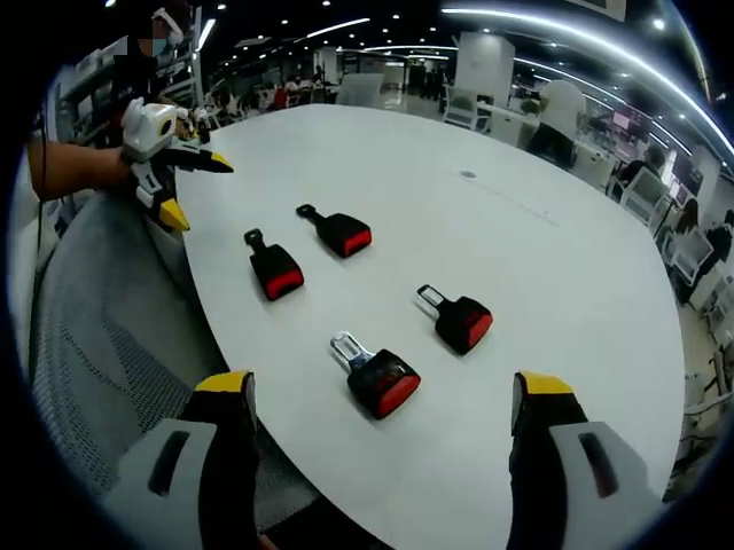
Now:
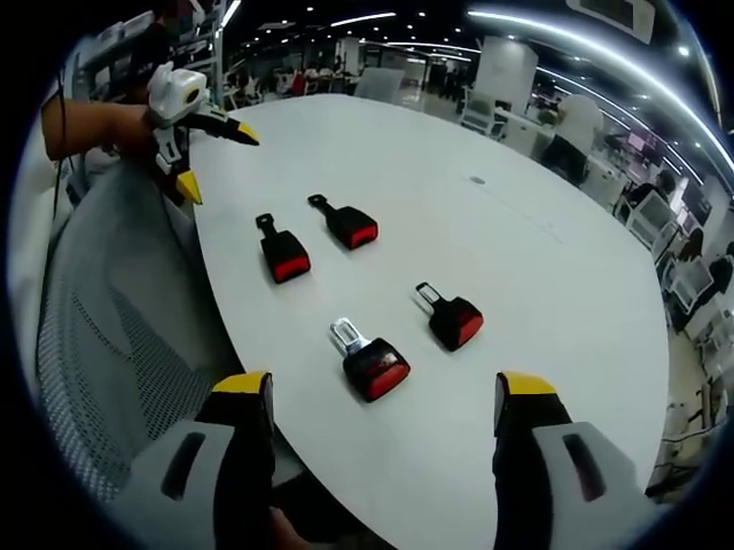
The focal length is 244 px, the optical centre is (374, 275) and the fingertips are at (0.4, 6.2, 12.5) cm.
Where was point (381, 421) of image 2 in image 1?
[392, 436]
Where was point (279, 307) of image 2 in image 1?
[274, 325]
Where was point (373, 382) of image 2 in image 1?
[382, 398]
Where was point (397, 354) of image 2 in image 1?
[404, 365]
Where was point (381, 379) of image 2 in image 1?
[390, 394]
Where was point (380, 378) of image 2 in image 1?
[388, 393]
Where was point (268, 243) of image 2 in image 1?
[258, 259]
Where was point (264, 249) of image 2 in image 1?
[254, 265]
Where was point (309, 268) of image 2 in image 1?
[302, 281]
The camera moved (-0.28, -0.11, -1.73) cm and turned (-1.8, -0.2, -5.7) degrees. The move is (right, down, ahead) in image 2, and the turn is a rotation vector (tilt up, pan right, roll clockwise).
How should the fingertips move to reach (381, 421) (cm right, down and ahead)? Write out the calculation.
Match in image 1: (392, 436)
Lens distortion: too large to triangulate
Depth ≈ 20.0 cm
Right of the camera ≈ 0.6 cm
Down from the camera ≈ 13.7 cm
Offset = (right, down, depth) - fingertips = (0.6, 13.7, 20.0) - (0.4, 6.2, 12.5) = (0.2, 7.5, 7.5) cm
Between the fingers? no
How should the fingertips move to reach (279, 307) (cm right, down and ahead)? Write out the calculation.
Match in image 1: (274, 325)
Lens distortion: small
Corrected for the turn = (274, 325) rotated by (1.8, 0.2, 5.7) degrees = (271, 307)
Parallax in x = 271 - 279 = -8 px, too small to triangulate
Depth ≈ 27.3 cm
Right of the camera ≈ -11.4 cm
Down from the camera ≈ 3.8 cm
Offset = (right, down, depth) - fingertips = (-11.4, 3.8, 27.3) - (0.4, 6.2, 12.5) = (-11.8, -2.4, 14.8) cm
Between the fingers? no
